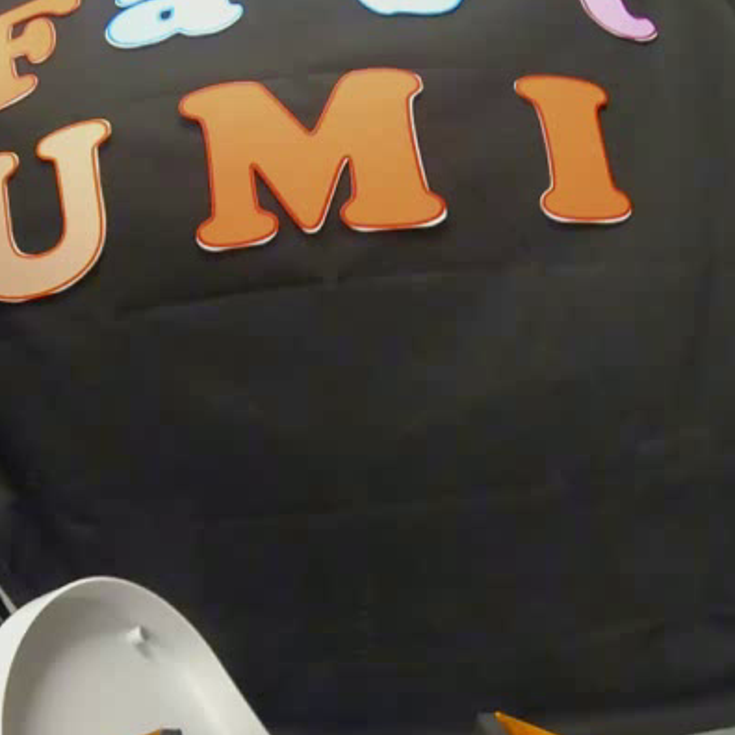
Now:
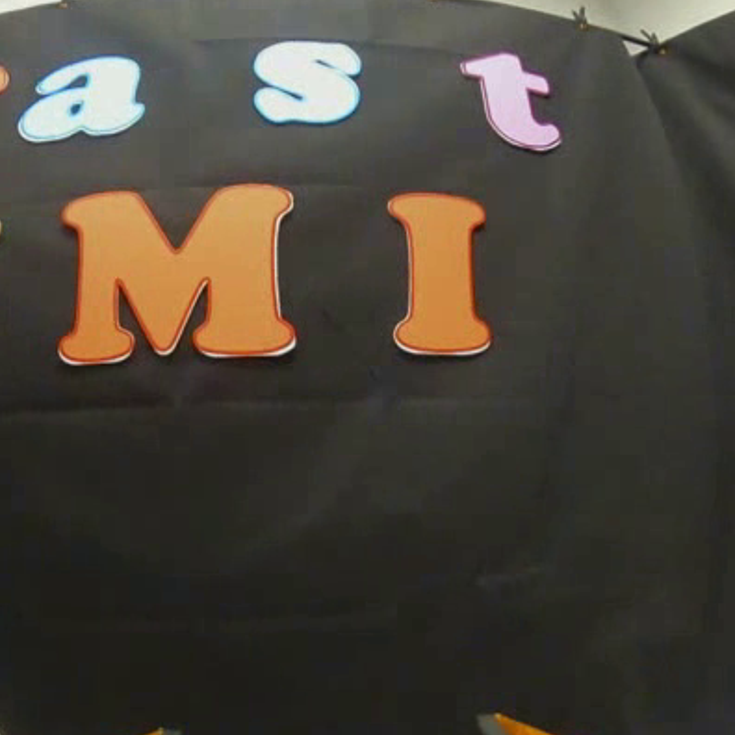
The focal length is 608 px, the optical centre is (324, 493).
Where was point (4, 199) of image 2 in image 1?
[104, 104]
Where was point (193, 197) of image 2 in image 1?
[317, 83]
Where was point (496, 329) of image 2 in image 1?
[634, 199]
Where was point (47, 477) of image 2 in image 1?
[198, 373]
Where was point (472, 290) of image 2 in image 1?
[607, 163]
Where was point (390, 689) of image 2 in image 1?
[564, 567]
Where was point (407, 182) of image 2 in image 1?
[527, 66]
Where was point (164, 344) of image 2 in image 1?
[311, 222]
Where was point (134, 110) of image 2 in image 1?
[232, 10]
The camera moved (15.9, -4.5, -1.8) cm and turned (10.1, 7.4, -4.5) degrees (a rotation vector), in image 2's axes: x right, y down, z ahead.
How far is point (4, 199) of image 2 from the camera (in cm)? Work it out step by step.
Match in image 1: (104, 104)
Lens distortion: too large to triangulate
Estimated depth ≈ 89.2 cm
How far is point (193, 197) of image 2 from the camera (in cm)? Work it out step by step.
Match in image 1: (317, 83)
Lens distortion: too large to triangulate
Estimated depth ≈ 93.5 cm
